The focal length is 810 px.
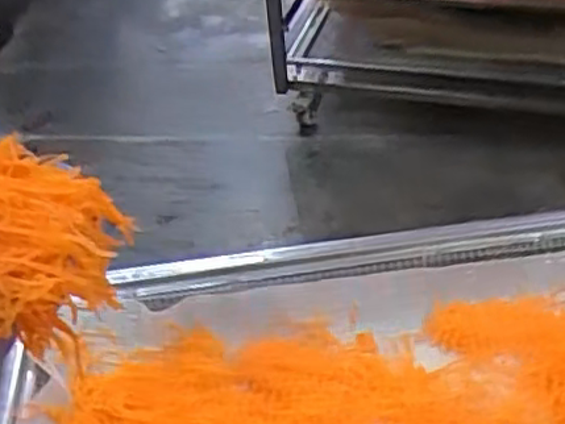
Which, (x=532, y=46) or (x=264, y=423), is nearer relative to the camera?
(x=264, y=423)

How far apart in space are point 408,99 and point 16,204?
1716 millimetres

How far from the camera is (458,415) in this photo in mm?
571

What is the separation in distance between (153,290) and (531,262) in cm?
29.8

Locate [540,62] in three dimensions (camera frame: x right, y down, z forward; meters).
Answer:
(0.611, -0.354, 1.931)

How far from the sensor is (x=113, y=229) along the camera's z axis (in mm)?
402

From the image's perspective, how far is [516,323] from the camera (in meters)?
0.621

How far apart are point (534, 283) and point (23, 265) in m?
0.431

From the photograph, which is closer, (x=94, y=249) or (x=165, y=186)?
(x=94, y=249)

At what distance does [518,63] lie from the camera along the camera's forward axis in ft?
6.276

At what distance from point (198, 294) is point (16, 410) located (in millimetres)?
157

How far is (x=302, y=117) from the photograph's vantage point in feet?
6.513

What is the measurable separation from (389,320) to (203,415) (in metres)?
0.162

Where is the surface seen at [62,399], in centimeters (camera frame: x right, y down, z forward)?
(-15.5, 13.2, 56.7)

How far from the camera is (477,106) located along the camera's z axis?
197.0cm

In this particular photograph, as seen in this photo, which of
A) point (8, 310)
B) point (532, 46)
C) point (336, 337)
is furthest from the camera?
point (532, 46)

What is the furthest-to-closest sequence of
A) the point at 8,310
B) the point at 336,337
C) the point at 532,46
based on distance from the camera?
the point at 532,46 > the point at 336,337 > the point at 8,310

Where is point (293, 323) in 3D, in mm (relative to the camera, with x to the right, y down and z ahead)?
(8, 87, 630)

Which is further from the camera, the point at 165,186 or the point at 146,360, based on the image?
the point at 165,186

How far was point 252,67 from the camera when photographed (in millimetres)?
2273

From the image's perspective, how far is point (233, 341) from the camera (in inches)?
24.62

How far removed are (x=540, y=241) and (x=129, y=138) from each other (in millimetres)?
1464

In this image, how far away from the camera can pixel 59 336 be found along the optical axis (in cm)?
38.4
